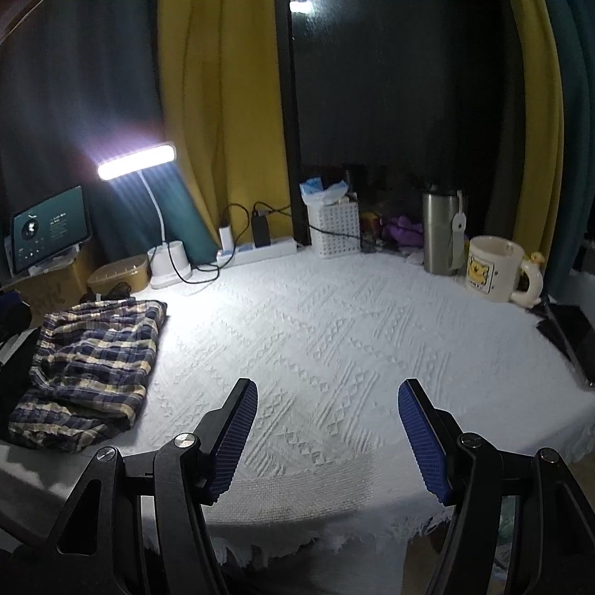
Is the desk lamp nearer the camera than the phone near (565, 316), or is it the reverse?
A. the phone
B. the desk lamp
A.

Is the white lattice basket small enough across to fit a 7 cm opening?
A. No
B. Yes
A.

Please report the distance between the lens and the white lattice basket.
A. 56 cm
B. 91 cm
A.

